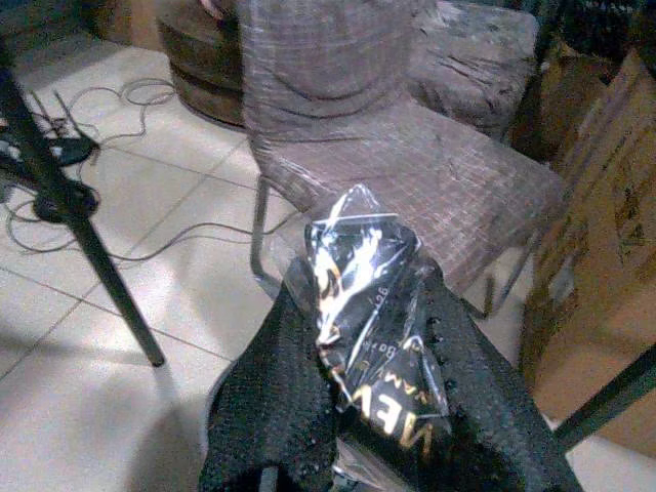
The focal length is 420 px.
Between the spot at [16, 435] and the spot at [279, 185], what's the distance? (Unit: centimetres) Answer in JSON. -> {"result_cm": 64.8}
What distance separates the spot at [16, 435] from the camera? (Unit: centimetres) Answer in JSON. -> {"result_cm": 74.0}
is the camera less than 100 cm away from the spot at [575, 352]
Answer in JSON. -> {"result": true}
